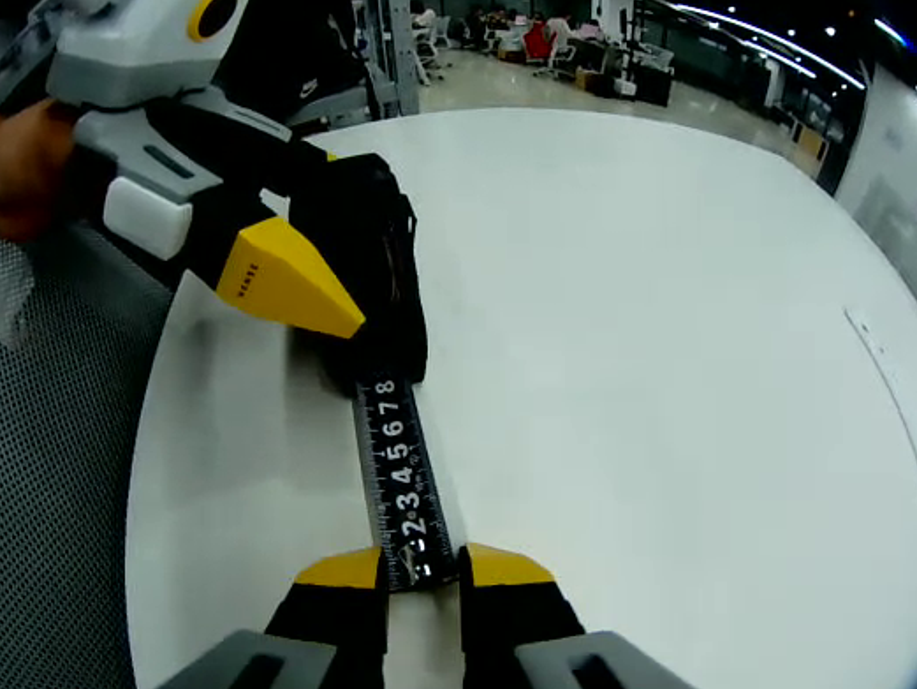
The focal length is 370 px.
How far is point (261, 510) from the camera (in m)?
0.137
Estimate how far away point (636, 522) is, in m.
0.123
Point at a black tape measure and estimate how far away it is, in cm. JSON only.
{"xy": [407, 517], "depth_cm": 12.0}
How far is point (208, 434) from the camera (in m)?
0.159
